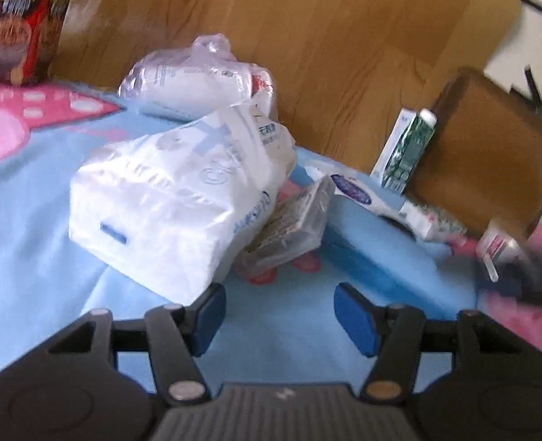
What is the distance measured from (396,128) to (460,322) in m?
0.415

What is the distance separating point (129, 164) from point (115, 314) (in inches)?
2.60

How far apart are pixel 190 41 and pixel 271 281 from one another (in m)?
0.386

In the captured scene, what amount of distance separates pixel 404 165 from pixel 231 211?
37.3cm

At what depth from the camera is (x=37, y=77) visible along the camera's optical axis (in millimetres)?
305

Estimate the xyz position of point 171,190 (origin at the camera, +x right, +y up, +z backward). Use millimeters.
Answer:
(-39, 11, -126)

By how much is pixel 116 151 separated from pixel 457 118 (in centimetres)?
49.3

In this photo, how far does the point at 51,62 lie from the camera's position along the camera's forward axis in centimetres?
32.5

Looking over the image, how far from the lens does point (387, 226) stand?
0.232m

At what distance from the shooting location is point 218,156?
0.456ft

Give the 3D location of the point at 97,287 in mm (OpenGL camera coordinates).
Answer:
(-82, -32, -139)

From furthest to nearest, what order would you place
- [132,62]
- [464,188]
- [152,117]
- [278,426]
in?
1. [464,188]
2. [132,62]
3. [152,117]
4. [278,426]

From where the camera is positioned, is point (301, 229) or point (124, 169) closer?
point (124, 169)

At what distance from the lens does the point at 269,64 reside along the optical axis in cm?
43.6

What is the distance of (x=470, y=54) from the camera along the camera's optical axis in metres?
0.400

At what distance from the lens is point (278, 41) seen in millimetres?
418

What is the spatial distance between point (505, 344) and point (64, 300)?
16.6cm

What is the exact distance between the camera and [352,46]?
415 millimetres

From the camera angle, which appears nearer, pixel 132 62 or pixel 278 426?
pixel 278 426

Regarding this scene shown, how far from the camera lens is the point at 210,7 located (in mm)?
392

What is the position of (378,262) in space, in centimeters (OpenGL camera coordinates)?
(7.0, -2.7, -20.8)

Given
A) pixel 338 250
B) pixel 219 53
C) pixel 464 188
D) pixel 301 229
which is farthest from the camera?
pixel 464 188

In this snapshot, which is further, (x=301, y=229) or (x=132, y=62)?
(x=132, y=62)
